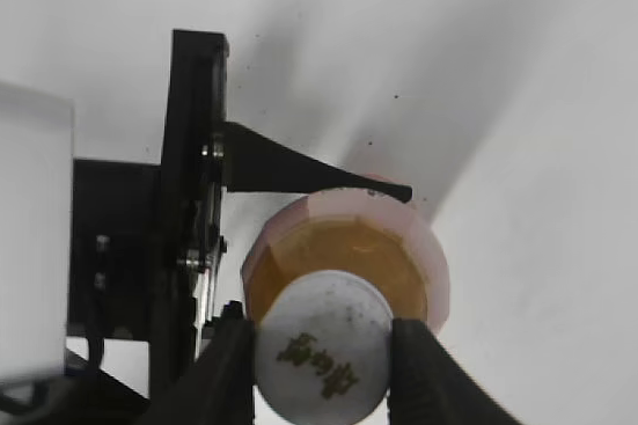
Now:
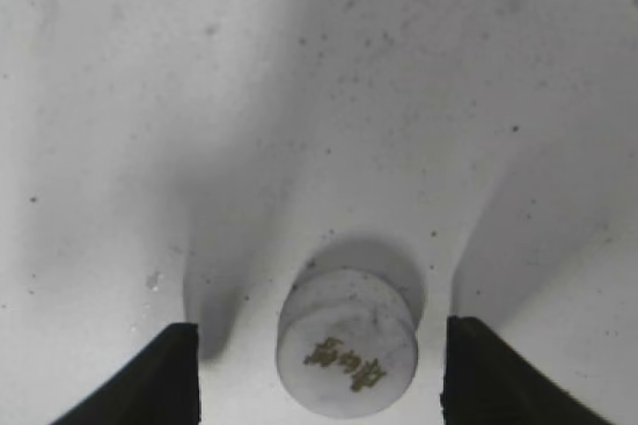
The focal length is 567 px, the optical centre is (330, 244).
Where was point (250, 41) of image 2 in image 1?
[578, 344]
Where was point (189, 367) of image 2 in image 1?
on the gripper
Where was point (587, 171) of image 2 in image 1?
out of view
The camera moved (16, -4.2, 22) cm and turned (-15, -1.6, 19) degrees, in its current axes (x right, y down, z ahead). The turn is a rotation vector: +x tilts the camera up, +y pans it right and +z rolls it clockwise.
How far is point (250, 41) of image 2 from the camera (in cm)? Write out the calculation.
Same point in image 1: (578, 344)
Lens distortion: small
With the camera's turn undone = (578, 344) rotated by (15, 1.6, -19) degrees = (594, 107)
Parallax in x = 594 - 250 = 344 px
Pixels from centre = 594 - 330 = 264 px
Depth = (focal length × move right - pixels from centre × move ahead) / parallax = (567 × 16 - 264 × 22) / 344 = (9072 - 5808) / 344 = 3264 / 344 = 9.5 cm
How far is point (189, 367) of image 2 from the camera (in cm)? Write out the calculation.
Same point in image 1: it moves with the camera, so can't triangulate
Depth ≈ 11.0 cm
